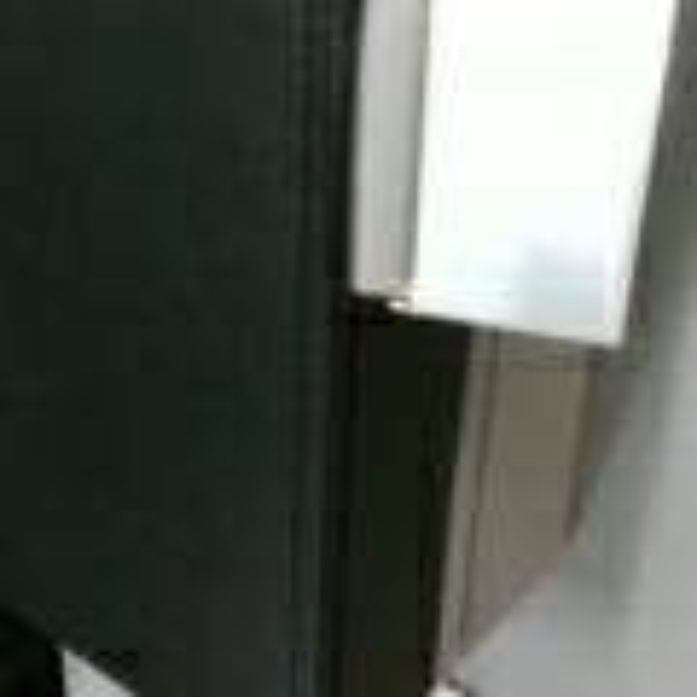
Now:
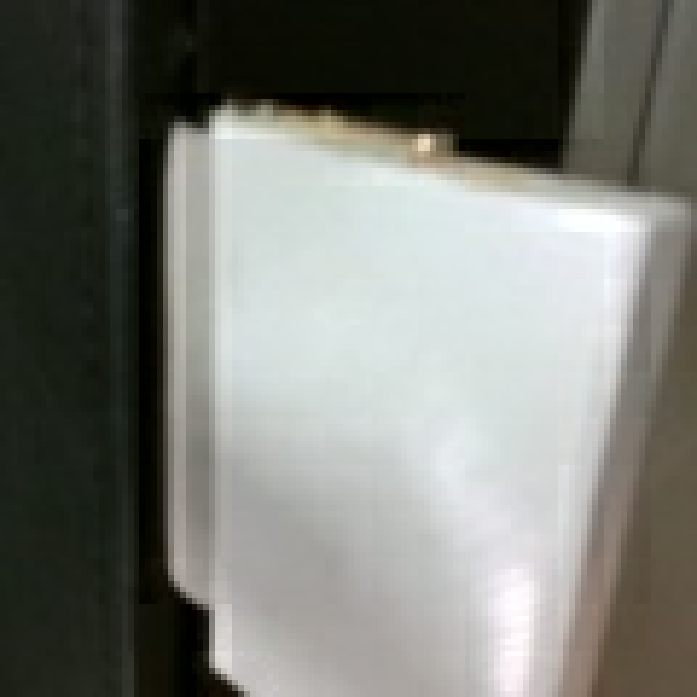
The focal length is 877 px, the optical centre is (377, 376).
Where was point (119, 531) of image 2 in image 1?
[320, 266]
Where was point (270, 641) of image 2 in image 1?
[461, 274]
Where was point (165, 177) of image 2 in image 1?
[361, 35]
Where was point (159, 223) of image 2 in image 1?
[357, 63]
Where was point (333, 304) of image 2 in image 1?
[511, 70]
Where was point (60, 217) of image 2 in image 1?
[266, 75]
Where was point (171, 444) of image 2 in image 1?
[357, 201]
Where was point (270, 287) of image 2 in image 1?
[467, 72]
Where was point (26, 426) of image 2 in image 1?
[187, 245]
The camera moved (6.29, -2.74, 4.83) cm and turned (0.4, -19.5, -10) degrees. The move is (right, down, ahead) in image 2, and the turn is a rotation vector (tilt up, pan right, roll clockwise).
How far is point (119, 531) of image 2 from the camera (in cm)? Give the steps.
In image 1: (320, 266)
Lens distortion: small
Corrected for the turn = (320, 266) rotated by (-0.4, 19.5, 10) degrees = (644, 286)
Shift in x = 644 - 119 = 525 px
Pixels from centre = 644 - 377 = 267 px
Depth = (focal length · move right - pixels from centre · move ahead) / shift = (877 · 6.29 - 267 · 4.83) / 525 = (5516.33 - 1289.61) / 525 = 4226.72 / 525 = 8.1 cm
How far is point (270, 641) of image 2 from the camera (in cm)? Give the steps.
In image 1: (461, 274)
Lens distortion: small
Corrected for the turn = (461, 274) rotated by (-0.4, 19.5, 10) degrees = (802, 316)
Shift in x = 802 - 270 = 532 px
Pixels from centre = 802 - 377 = 425 px
Depth = (focal length · move right - pixels from centre · move ahead) / shift = (877 · 6.29 - 425 · 4.83) / 532 = (5516.33 - 2052.75) / 532 = 3463.58 / 532 = 6.5 cm
